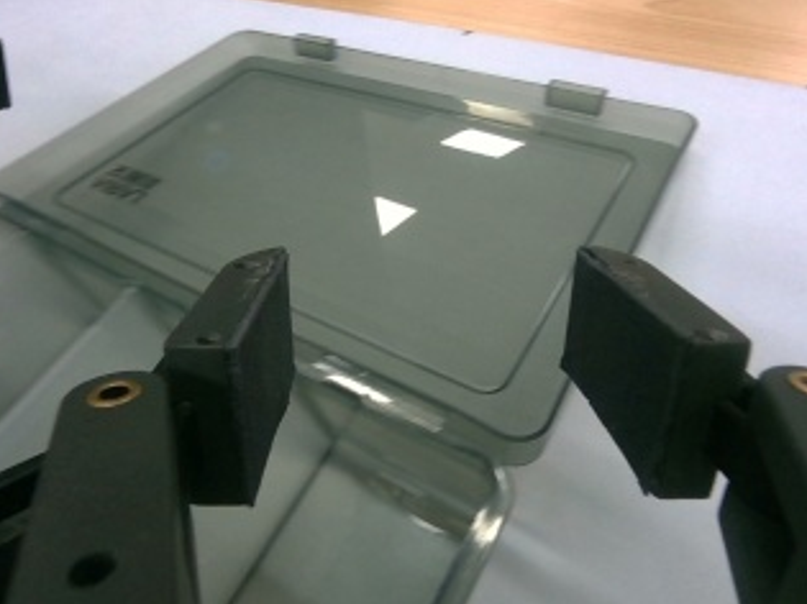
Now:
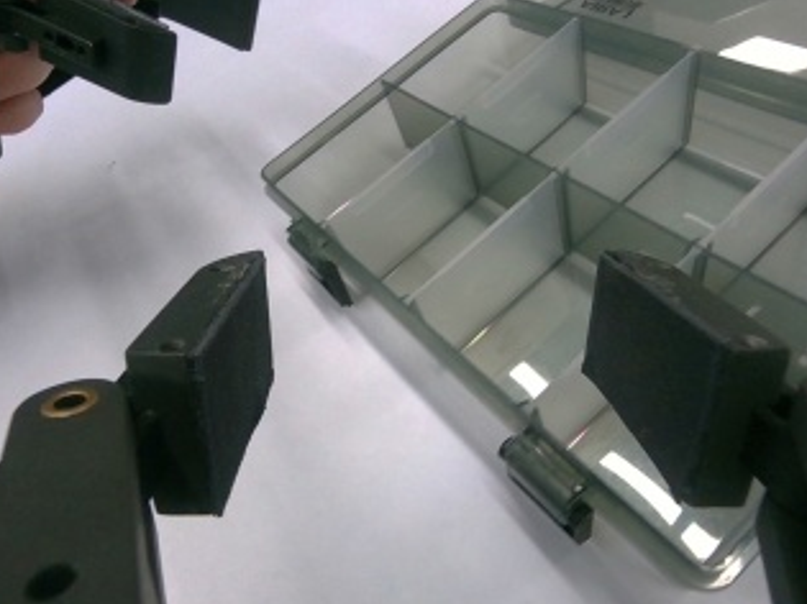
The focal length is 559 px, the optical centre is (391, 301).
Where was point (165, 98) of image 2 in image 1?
moved
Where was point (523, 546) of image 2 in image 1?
out of view
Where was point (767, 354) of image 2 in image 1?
on the gripper
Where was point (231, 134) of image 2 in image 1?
out of view
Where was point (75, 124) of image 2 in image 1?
out of view
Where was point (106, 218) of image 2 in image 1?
out of view
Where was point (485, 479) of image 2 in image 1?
out of view
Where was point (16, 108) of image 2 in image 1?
out of view
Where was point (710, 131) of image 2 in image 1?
hidden
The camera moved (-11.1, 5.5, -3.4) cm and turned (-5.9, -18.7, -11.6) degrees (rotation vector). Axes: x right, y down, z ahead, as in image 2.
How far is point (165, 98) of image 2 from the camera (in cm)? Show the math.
In image 1: it moved, so can't triangulate
Estimated depth ≈ 17.4 cm
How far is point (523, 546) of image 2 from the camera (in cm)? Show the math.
In image 1: out of view, so can't triangulate
Estimated depth ≈ 15.6 cm
